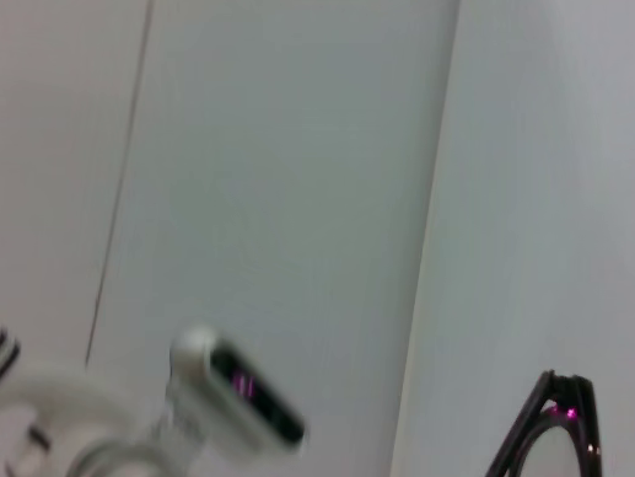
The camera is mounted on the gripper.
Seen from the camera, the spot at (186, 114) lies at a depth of 839mm.
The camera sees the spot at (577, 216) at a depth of 701mm.
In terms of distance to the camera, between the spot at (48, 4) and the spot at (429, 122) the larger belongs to the spot at (429, 122).
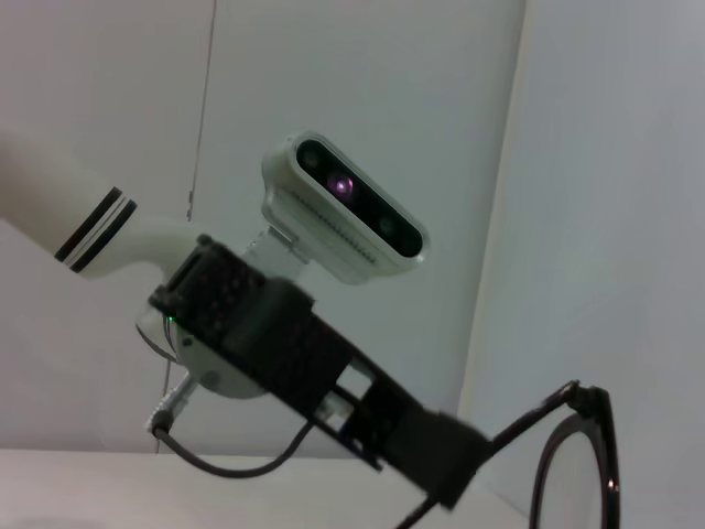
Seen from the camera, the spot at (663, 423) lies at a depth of 587mm.
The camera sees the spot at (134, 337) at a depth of 771mm.
